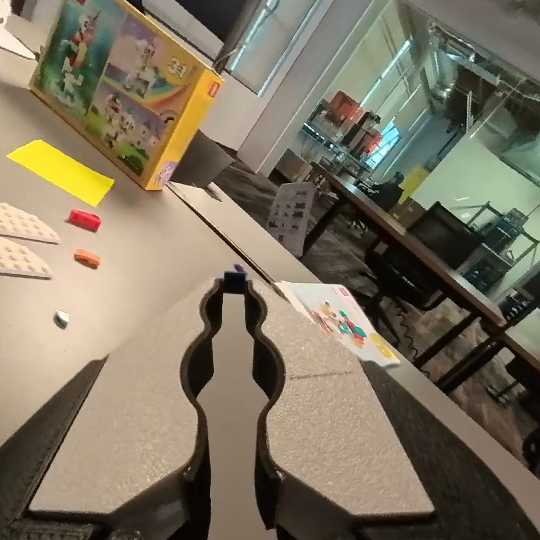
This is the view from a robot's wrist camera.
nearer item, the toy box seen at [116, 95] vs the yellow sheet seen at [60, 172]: The yellow sheet
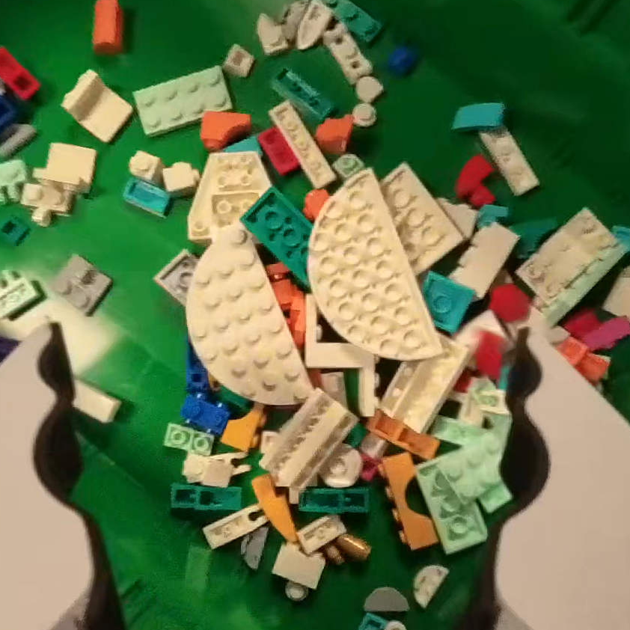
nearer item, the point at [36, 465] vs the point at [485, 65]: The point at [36, 465]
